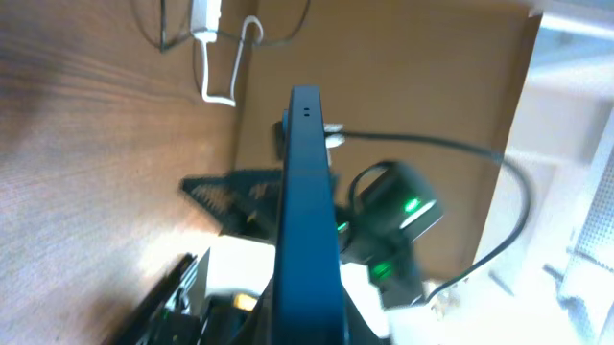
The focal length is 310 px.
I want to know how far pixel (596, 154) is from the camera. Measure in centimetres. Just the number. 206.1
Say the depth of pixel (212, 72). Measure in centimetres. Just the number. 59.2
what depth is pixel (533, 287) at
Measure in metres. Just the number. 2.263
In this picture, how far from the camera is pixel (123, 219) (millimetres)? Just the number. 373
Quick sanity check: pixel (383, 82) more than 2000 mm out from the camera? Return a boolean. false
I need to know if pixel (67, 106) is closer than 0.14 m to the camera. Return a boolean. false
